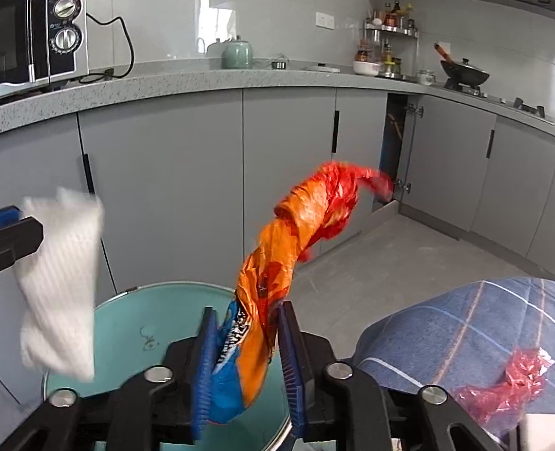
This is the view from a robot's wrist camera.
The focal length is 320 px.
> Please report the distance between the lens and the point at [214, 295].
12.4 inches
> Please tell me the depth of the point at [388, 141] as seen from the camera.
66.7 inches
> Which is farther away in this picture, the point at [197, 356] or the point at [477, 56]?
the point at [477, 56]
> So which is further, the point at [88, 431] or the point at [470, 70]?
the point at [470, 70]
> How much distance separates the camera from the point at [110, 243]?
24.3 inches
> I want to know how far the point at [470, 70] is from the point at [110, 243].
73.8 inches
